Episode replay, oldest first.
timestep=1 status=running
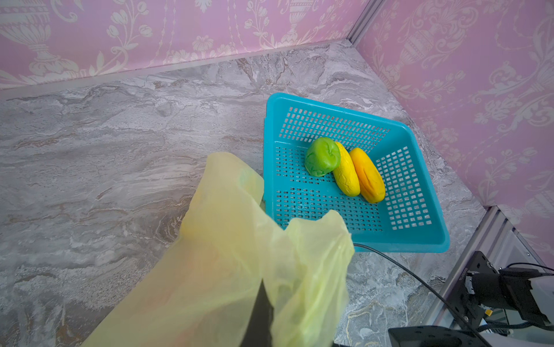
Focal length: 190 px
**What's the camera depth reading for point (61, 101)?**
About 34.7cm.

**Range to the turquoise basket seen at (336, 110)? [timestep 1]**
About 39.9cm.

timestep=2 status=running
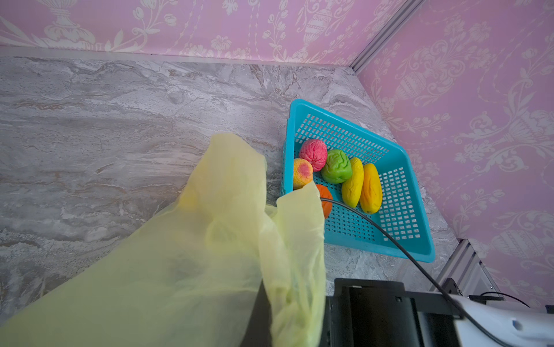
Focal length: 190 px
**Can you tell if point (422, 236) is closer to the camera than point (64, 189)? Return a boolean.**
False

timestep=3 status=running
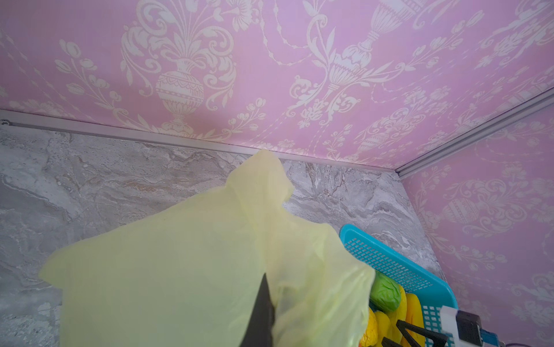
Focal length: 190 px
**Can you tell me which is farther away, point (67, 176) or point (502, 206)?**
Point (502, 206).

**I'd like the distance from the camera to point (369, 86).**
About 42.0cm.

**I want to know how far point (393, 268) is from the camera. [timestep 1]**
About 42.1cm.

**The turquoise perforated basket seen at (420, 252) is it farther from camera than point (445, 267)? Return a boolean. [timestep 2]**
False

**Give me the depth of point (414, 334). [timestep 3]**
About 41.7cm.

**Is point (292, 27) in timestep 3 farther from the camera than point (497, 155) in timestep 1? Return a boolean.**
False

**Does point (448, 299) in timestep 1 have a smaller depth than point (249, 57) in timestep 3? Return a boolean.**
False

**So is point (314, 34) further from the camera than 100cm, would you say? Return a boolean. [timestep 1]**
False

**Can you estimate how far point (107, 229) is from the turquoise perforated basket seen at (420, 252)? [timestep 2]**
About 56.7cm.

